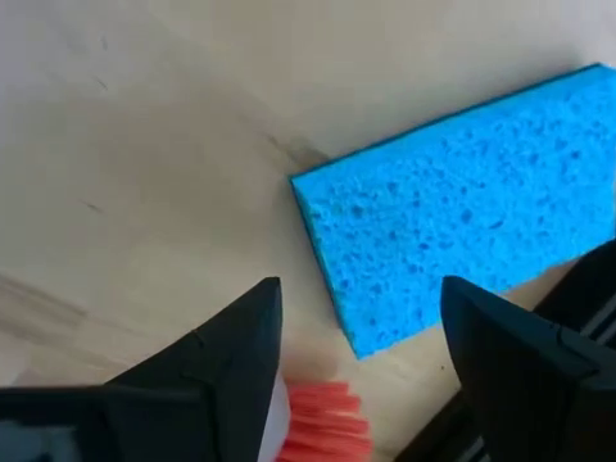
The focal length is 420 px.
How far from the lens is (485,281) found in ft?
0.443

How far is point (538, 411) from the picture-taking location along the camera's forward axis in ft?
0.213

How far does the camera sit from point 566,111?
115mm

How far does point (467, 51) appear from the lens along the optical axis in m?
0.118

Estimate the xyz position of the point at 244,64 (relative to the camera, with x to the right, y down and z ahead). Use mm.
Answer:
(-16, -42, 105)

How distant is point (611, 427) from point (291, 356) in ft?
0.350

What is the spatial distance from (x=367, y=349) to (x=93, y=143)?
98 mm

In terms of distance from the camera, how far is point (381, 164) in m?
0.111

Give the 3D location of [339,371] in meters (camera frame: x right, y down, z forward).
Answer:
(0.012, 0.052, 0.154)

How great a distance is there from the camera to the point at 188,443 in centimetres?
5.2

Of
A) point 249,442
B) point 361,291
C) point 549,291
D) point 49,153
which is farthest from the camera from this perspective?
point 549,291

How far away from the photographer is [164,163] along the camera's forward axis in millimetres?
110

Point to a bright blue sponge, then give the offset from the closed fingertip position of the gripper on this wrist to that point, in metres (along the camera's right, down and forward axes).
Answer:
[462,207], offset (0.029, -0.025, 0.012)

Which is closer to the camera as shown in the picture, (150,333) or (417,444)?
(150,333)

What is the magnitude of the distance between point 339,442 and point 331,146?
0.092 meters

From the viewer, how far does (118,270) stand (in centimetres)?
11.8

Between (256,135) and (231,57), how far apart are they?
20mm

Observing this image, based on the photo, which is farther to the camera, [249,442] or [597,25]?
[597,25]
